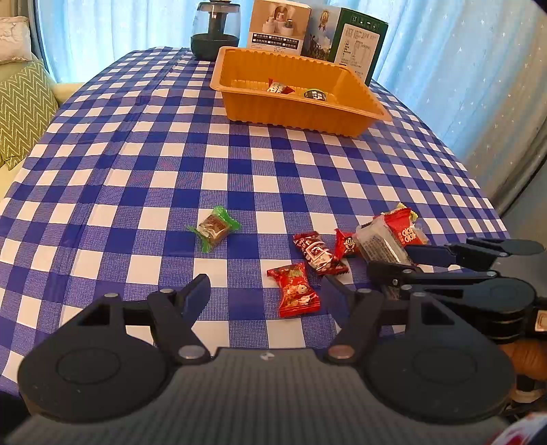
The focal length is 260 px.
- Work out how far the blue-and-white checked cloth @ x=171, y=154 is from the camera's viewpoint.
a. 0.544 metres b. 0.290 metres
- b.
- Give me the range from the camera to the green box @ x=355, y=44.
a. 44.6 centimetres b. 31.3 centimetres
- a.
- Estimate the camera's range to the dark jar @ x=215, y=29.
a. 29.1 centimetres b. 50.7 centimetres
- b.
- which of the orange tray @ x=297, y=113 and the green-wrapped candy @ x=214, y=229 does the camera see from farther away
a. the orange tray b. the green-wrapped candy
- a.
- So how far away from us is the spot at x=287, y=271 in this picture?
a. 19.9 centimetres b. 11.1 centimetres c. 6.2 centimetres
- a.
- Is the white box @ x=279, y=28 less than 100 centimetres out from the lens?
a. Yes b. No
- a.
